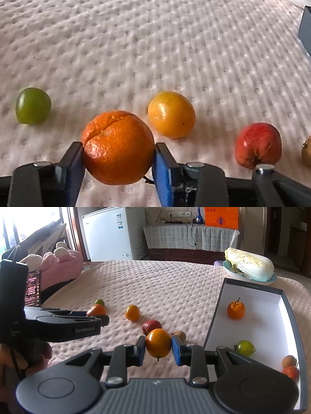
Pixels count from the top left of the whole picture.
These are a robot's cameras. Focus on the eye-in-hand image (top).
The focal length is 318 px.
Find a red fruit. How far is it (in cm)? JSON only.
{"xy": [258, 145], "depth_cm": 19.3}
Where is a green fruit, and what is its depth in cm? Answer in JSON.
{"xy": [33, 105], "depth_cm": 23.4}
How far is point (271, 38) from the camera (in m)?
0.356
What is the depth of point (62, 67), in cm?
30.5
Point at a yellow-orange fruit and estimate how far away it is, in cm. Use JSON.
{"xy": [171, 114], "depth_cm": 22.2}
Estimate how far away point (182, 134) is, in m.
0.226
